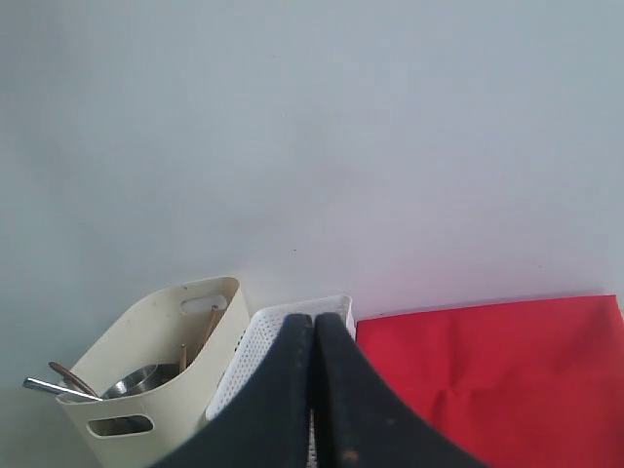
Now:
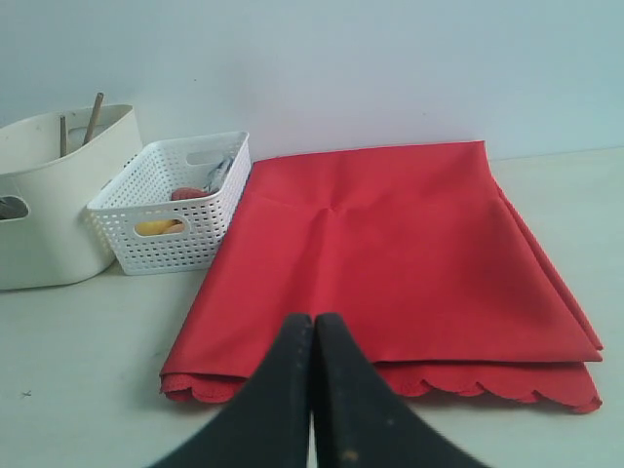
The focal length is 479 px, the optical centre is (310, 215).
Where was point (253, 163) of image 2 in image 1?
[357, 324]
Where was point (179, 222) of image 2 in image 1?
hidden
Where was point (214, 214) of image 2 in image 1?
hidden
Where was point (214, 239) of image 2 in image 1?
hidden
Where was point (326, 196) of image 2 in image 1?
[442, 370]
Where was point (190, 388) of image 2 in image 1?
out of view
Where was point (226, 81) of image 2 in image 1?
[326, 249]
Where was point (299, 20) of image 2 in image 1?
[396, 190]
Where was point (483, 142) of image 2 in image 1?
[614, 297]
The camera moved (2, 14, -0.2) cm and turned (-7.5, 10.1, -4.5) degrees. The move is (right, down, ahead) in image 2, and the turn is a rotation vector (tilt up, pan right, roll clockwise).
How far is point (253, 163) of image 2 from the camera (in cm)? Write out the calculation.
Same point in image 1: (357, 324)
Lens distortion: small
Corrected for the turn = (357, 324) rotated by (7.5, -10.1, 4.5) degrees = (266, 259)
Parallax in y = 259 - 163 = 96 px
Pixels from centre = 259 - 215 = 44 px
Depth = (focal length * move down - pixels from centre * move ahead) / parallax = (479 * 14 - 44 * (-0.2)) / 96 = (6706 - (-8.8)) / 96 = 6714.8 / 96 = 69.9 cm
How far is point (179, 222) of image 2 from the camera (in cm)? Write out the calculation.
Same point in image 1: hidden, so can't triangulate
Estimated depth: about 53.8 cm
